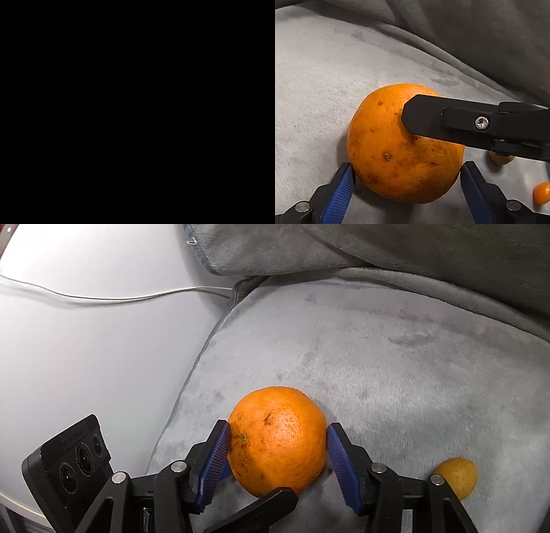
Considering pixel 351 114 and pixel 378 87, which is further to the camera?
pixel 378 87

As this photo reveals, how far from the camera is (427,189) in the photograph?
0.334ft

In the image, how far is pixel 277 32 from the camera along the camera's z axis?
0.170 metres

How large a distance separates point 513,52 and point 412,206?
0.746 feet

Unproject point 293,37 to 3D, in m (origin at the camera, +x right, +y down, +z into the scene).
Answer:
(-0.120, -0.075, 0.176)

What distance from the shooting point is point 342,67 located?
183 mm

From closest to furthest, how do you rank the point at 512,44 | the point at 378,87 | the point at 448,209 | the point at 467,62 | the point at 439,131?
1. the point at 439,131
2. the point at 448,209
3. the point at 378,87
4. the point at 512,44
5. the point at 467,62

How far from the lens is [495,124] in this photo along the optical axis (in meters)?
0.068

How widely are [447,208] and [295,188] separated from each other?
110 mm

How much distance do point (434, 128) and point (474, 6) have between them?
18.8 cm

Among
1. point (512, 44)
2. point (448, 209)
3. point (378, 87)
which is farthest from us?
point (512, 44)

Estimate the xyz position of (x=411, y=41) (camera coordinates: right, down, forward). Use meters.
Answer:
(-0.002, -0.090, 0.257)

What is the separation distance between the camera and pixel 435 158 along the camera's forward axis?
0.330 feet

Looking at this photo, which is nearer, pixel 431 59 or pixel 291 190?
pixel 291 190

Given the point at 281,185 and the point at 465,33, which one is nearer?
the point at 281,185

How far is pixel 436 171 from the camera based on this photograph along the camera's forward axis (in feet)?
0.330

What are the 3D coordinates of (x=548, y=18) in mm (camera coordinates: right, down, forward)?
(170, -116, 198)

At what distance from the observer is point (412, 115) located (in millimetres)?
94

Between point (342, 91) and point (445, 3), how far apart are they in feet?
0.504

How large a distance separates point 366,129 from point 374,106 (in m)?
0.013

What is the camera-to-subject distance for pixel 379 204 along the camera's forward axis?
0.417 feet

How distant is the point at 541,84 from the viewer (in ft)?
0.908
